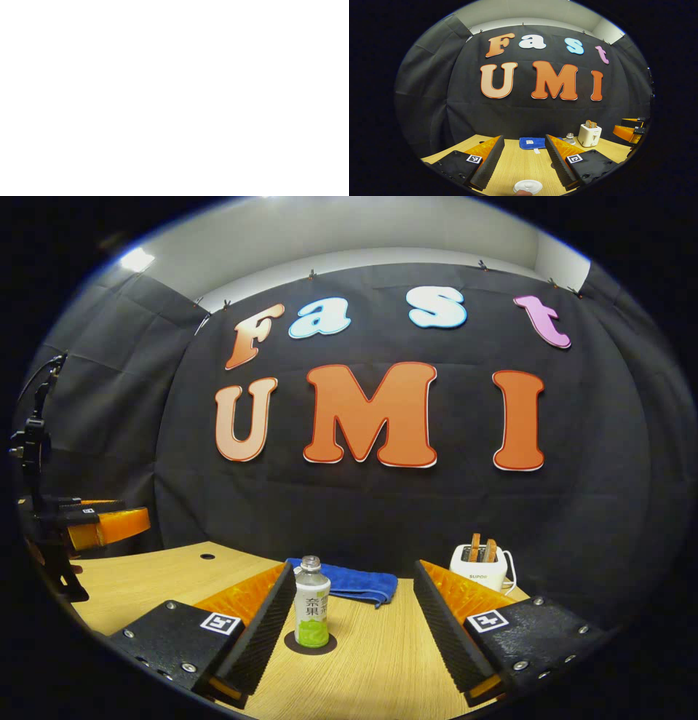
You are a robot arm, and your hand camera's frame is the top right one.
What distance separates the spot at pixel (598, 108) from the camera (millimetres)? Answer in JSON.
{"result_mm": 548}

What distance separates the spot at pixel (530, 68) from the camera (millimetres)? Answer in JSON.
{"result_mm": 613}

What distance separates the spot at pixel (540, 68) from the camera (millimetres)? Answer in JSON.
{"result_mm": 598}

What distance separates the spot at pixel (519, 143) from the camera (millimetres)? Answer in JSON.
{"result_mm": 615}

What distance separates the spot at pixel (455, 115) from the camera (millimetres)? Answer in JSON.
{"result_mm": 584}

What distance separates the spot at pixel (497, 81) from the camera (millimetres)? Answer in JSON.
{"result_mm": 631}

